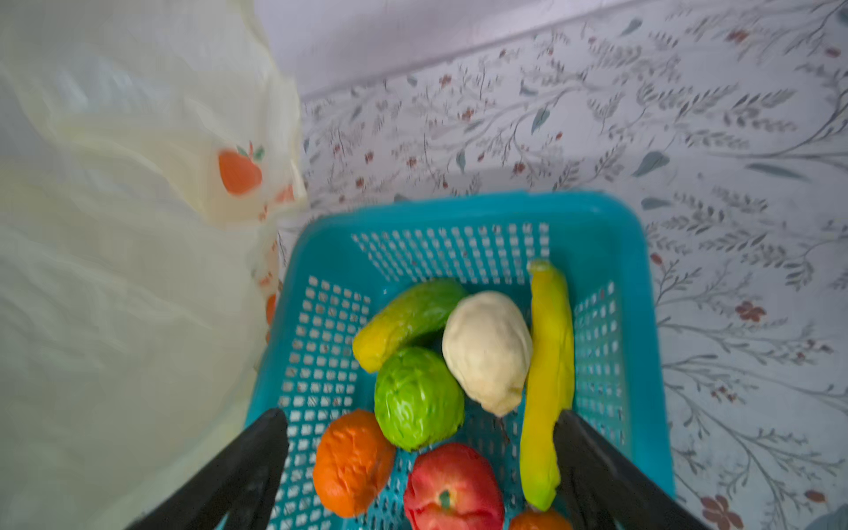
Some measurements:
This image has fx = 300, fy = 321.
Q1. Moving a pointer rightward across the image, is the green bumpy ball reached after the green-yellow long fruit at column 552, row 363?
A1. no

Q2. If the photo were rotated 180 degrees, which side would the green-yellow long fruit at column 552, row 363 end up on, left or right?
A2. left

Q3. If a loop walks image rows from top to bottom, which of the green bumpy ball or the yellow-green fruit at column 416, row 313 does it hit first?
A3. the yellow-green fruit

